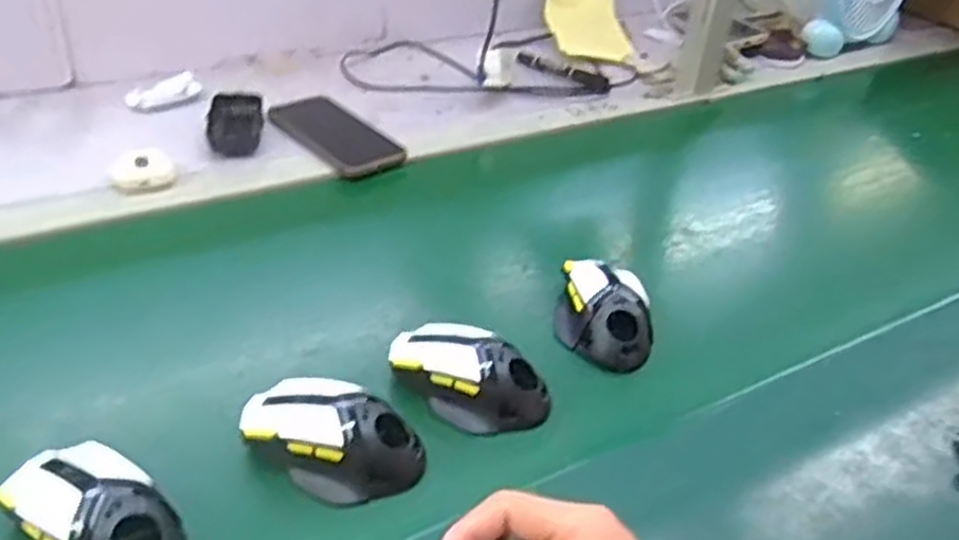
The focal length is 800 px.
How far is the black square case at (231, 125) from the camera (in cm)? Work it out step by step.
Edges: (235, 92), (234, 157)
True size parallel to the image plane ≈ 6.8 cm
Size in pixels = √((235 - 234)² + (157 - 92)²) = 65 px
Depth = focal length · true size / size in pixels = 800 · 6.8 / 65 = 83.7 cm
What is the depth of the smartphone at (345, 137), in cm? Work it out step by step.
Edges: (283, 103), (385, 171)
True size parallel to the image plane ≈ 12.9 cm
Size in pixels = √((385 - 283)² + (171 - 103)²) = 123 px
Depth = focal length · true size / size in pixels = 800 · 12.9 / 123 = 83.9 cm
